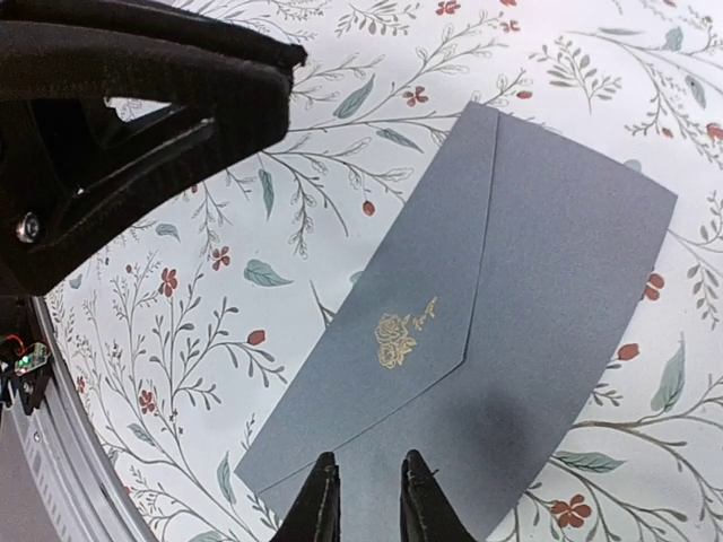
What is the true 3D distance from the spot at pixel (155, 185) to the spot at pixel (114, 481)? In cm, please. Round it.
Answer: It's about 24 cm.
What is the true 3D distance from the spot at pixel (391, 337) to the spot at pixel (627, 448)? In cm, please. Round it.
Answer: It's about 11 cm.
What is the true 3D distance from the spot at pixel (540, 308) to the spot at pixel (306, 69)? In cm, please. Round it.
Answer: It's about 20 cm.
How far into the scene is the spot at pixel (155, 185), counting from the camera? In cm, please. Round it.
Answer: Somewhere near 7 cm.
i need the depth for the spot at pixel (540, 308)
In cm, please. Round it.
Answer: Maybe 14 cm.
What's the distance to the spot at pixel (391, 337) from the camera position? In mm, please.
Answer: Somewhere near 161 mm.
